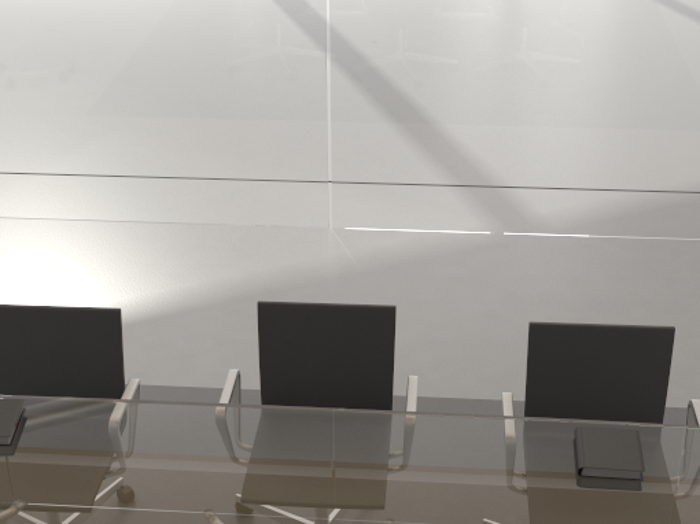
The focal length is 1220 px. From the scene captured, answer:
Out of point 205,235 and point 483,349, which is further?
point 205,235

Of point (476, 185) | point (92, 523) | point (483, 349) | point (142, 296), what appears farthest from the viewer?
point (476, 185)

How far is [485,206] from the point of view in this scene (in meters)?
5.94

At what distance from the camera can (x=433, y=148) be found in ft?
19.1

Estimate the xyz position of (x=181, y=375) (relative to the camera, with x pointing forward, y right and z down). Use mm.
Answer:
(4831, -671, 452)

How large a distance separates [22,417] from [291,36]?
9.37ft

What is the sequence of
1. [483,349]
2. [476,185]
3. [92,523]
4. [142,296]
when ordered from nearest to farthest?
[92,523]
[483,349]
[142,296]
[476,185]

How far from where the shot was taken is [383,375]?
146 inches

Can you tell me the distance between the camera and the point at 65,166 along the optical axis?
6033 mm

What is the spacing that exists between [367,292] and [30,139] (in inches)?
73.5

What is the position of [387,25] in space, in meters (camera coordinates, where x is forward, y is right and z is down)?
(5.59, 0.17, -1.06)

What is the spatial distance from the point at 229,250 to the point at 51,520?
3056mm

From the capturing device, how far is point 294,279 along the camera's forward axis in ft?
18.3

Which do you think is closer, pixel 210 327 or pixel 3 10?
pixel 210 327

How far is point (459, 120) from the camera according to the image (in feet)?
18.9

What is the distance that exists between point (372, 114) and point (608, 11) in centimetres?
115

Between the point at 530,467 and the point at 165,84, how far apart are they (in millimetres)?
3336

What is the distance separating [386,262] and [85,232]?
1.52 m

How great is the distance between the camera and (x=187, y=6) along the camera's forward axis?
563 cm

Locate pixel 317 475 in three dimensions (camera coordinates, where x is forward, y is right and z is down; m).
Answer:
(3.03, -0.08, 0.54)

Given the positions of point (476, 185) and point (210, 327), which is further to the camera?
point (476, 185)

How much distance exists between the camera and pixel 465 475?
9.93ft

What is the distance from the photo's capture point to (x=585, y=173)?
5.82 metres
